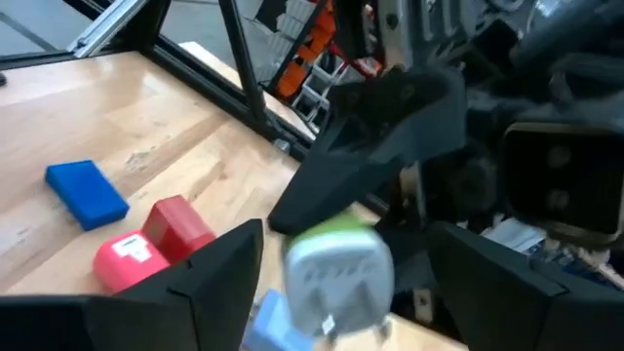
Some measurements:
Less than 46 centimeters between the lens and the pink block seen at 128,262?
Yes.
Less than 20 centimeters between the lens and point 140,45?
No.
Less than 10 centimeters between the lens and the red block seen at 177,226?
No.
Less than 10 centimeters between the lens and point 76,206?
No.
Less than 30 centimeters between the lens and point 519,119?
Yes.
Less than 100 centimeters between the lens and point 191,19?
No.
